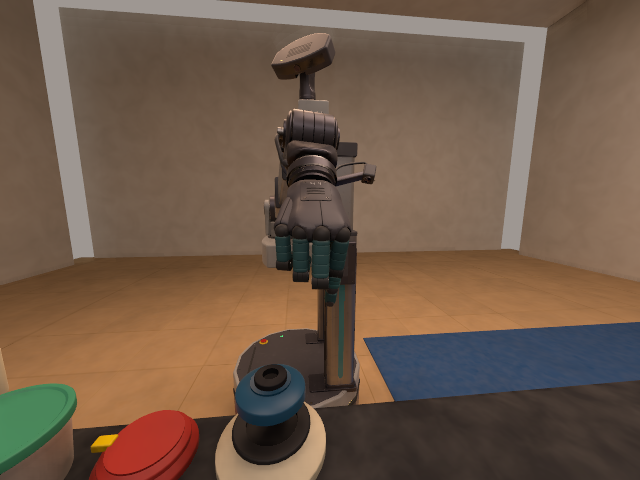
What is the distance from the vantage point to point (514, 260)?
4.39 meters

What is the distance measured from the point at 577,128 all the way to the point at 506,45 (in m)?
2.30

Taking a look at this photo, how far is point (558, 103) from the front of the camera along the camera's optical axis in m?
4.13

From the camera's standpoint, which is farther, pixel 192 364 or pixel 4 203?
pixel 4 203

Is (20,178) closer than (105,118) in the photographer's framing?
Yes

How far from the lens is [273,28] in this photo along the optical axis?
4.31 metres

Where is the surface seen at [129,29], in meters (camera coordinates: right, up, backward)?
(-3.231, 3.571, -4.089)

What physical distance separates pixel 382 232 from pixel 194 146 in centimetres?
401.7

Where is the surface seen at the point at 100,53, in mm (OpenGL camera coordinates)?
(-3731, 3170, -4098)

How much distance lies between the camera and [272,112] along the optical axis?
4515mm

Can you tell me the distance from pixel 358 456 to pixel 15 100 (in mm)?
5523

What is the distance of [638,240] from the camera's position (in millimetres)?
3194

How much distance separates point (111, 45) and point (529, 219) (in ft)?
26.78

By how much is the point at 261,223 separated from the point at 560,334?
434.9cm

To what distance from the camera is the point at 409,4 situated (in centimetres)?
379.2

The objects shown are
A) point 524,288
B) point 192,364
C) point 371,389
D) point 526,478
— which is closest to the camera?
point 526,478

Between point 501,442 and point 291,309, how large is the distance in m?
2.21

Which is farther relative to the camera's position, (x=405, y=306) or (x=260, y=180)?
(x=260, y=180)

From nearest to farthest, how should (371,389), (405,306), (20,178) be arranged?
(371,389) → (405,306) → (20,178)

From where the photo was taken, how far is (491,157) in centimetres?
508.7

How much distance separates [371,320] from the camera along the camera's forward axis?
2139 mm

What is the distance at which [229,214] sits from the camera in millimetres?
4711

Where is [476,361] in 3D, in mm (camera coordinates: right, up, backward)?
(1017, -789, -1566)
